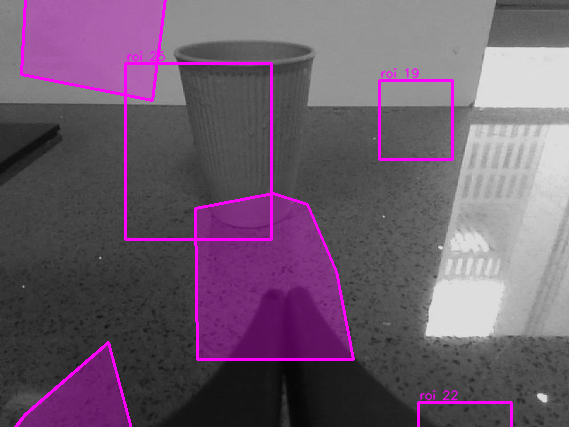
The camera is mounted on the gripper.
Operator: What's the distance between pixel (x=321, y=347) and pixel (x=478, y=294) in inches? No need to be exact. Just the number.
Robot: 7
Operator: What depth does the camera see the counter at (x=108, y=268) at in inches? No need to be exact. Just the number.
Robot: 10
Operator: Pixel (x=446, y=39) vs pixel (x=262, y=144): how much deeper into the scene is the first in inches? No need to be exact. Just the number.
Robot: 11
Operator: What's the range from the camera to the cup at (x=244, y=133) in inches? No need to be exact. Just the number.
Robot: 9
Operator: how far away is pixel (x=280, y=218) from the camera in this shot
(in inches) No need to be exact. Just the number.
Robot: 11
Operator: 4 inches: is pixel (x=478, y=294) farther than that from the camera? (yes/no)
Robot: yes
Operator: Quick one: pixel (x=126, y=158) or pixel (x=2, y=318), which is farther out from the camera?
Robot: pixel (x=126, y=158)
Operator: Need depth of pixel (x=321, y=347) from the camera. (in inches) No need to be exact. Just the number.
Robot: 3
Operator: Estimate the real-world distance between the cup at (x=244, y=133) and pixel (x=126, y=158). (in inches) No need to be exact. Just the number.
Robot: 8
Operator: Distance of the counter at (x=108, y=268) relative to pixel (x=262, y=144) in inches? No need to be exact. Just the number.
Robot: 4
